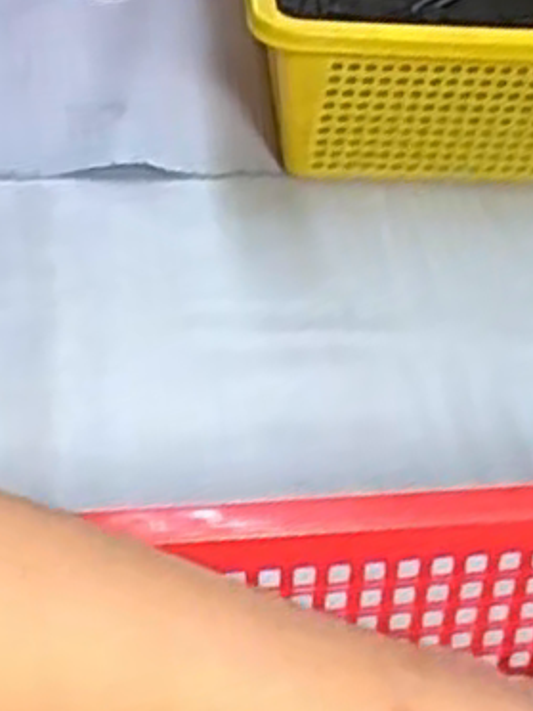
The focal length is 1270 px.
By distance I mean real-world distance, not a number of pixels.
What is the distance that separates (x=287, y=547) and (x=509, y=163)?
0.348m

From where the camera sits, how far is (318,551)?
0.317 metres

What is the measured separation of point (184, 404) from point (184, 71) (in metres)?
0.223

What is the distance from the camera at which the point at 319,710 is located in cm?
25.1

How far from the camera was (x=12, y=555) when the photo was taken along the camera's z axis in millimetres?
232

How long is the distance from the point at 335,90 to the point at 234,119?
0.084 meters

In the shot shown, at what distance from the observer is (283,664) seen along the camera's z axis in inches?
9.89

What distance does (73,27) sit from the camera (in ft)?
2.309

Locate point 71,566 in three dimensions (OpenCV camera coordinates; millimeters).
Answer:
(-36, 38, 238)

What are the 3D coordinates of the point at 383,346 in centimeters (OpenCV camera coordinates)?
(4.9, -0.4, 54.4)

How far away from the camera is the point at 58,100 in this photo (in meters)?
0.658

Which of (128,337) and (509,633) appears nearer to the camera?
(509,633)

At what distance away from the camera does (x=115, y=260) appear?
564mm

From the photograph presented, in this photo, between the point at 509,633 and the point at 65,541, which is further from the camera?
the point at 509,633

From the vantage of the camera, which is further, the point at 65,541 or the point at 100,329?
the point at 100,329

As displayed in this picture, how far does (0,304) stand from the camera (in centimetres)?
54.3

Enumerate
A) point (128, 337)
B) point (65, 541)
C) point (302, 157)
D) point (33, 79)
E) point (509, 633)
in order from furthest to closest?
point (33, 79) → point (302, 157) → point (128, 337) → point (509, 633) → point (65, 541)

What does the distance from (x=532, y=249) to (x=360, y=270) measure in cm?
8.2

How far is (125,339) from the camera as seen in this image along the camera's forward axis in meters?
0.539

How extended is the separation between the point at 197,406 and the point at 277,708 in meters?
0.279

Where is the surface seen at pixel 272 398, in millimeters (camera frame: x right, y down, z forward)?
(2, 17, 527)

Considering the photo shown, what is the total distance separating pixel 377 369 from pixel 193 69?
222 mm

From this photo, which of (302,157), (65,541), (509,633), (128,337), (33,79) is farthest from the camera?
(33,79)
